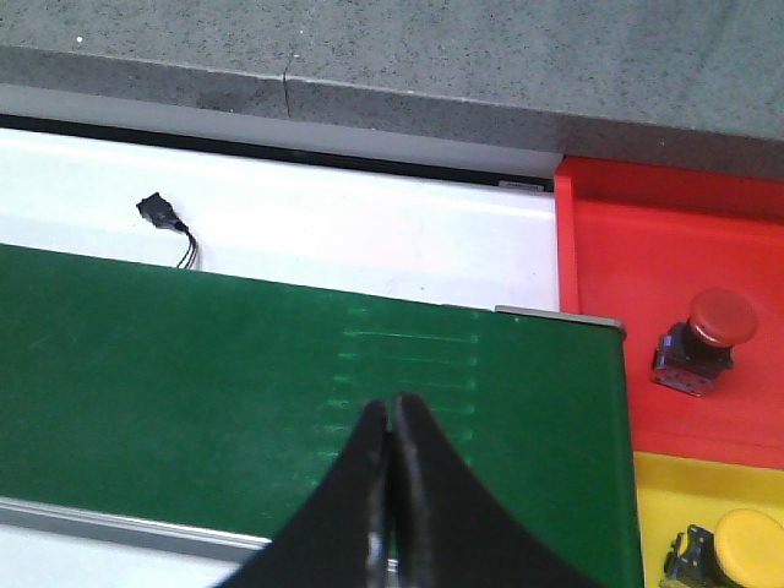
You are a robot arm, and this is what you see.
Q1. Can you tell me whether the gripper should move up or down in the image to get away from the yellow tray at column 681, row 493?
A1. Up.

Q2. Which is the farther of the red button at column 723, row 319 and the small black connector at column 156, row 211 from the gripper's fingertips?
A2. The small black connector.

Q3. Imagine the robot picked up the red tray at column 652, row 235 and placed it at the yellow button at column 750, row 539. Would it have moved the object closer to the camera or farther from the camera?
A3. Closer.

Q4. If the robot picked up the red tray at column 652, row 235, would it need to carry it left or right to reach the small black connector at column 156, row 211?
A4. Left.

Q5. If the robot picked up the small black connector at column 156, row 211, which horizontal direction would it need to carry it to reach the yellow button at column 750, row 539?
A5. Right.

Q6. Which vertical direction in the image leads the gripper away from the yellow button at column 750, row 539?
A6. Up.

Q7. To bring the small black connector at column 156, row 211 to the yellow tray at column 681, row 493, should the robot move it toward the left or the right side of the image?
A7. Right.

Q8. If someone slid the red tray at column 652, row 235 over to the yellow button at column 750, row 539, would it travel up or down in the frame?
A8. Down.

